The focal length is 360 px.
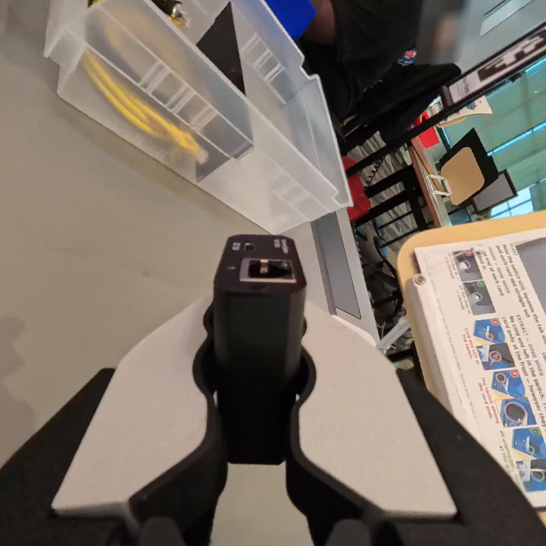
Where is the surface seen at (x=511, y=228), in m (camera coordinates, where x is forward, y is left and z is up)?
(0.456, -0.280, 0.045)

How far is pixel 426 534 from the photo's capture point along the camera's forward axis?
54 millimetres

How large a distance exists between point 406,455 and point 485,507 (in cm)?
1.4

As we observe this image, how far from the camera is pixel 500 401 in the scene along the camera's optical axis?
354mm

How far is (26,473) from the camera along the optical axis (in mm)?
60

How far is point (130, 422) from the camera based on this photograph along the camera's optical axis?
72mm

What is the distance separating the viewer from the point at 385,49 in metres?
1.223

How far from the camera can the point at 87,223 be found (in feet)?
0.841

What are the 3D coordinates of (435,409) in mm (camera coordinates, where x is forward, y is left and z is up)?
(79, -36, -31)

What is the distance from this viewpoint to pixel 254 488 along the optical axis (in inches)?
10.55

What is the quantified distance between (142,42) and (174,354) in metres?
0.242

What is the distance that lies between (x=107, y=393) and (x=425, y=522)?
2.73 inches

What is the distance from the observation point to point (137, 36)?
0.844 feet

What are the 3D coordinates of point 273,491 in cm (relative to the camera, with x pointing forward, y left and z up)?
(28.4, -0.1, -18.9)

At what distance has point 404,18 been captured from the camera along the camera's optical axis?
1.173 meters
